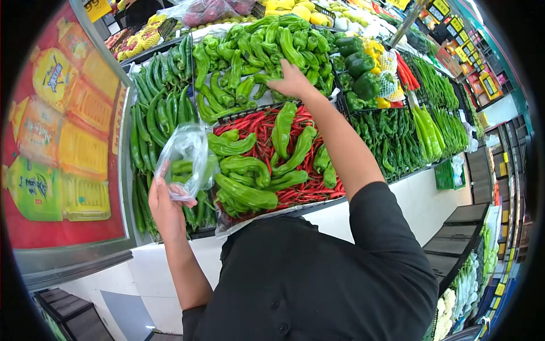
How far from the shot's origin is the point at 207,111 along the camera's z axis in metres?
0.539

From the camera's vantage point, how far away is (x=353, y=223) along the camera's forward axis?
0.269 m

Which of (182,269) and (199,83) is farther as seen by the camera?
(199,83)

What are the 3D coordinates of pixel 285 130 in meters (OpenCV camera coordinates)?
(0.040, -0.117, 0.444)

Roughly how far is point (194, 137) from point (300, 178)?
29.1 centimetres

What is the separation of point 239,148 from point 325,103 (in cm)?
25.3

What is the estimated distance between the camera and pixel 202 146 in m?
0.345

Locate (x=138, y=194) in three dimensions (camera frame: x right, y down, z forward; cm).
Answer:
(-41.8, 6.0, 44.0)

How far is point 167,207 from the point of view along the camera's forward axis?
0.265 metres

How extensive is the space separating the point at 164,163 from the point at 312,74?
1.846ft

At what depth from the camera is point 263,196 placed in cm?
46.9

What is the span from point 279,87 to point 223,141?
20.2 cm

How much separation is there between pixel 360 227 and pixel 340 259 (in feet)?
0.207

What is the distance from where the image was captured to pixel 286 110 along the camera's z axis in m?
0.456

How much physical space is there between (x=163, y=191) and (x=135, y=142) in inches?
11.10

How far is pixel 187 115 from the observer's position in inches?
19.06

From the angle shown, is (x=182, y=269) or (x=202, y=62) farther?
(x=202, y=62)

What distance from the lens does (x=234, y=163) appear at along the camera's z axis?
0.461m

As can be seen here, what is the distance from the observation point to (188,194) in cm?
29.0

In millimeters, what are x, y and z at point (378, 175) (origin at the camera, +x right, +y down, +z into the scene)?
(200, 0, 279)
